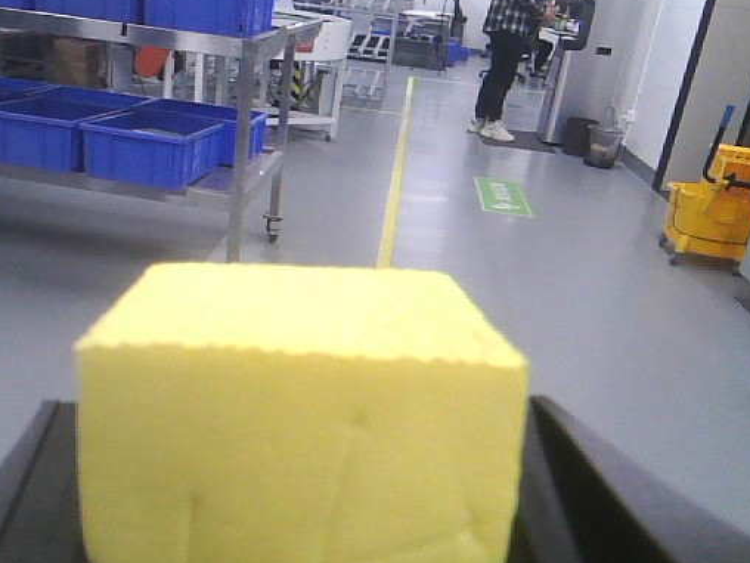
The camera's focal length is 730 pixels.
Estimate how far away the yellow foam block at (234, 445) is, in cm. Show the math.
True size ≈ 4.7 cm
Edges: (77, 445), (521, 445)
Apparent size = 521 − 77 = 444 px
Distance = focal length × true size ÷ apparent size = 730 × 4.7 ÷ 444 = 7.7 cm
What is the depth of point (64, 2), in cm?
227.5
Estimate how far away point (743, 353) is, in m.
2.497
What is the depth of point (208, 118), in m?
2.699
